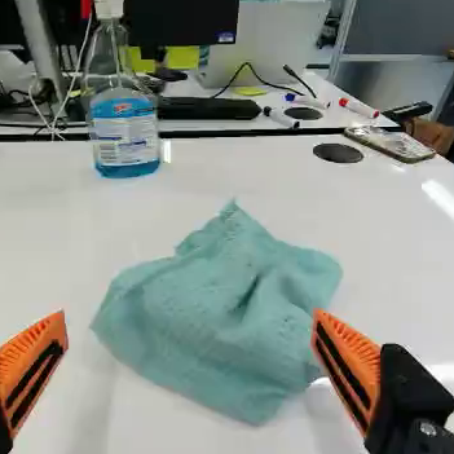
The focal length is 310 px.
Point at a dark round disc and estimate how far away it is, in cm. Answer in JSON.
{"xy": [338, 154], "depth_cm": 58.0}
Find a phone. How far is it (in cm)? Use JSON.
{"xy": [389, 141], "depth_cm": 60.3}
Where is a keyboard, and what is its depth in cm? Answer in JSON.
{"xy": [206, 109], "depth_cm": 70.1}
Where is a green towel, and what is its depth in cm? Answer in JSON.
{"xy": [220, 304], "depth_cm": 24.4}
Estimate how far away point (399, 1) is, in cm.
156.1
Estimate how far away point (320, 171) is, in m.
0.532
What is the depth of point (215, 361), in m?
0.232
